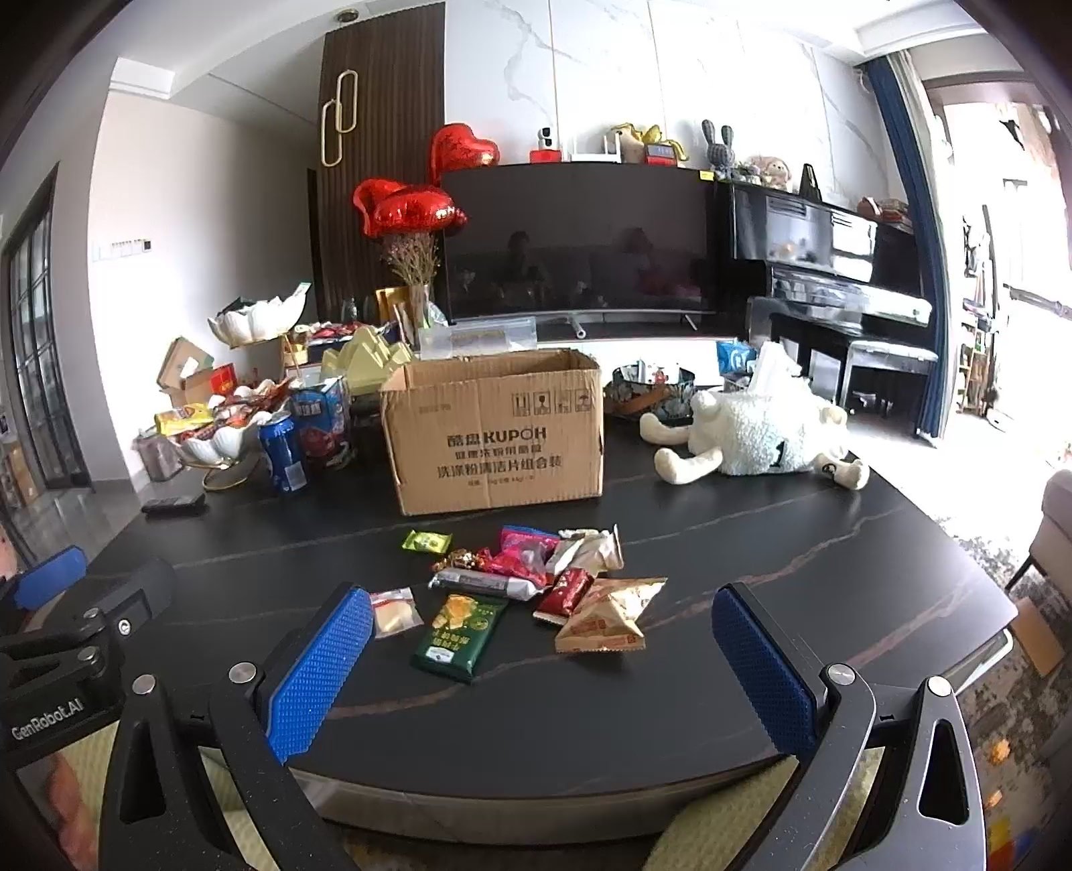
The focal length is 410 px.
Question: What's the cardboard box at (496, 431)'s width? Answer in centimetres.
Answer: About 22.6 cm

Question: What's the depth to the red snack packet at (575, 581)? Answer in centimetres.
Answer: About 33.0 cm

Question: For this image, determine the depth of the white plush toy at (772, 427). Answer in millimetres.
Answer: About 465 mm

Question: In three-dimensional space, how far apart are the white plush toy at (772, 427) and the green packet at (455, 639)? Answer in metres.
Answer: About 0.435 m

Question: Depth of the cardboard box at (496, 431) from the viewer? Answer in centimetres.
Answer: About 41.7 cm

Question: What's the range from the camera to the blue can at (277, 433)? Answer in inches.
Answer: About 18.2 in

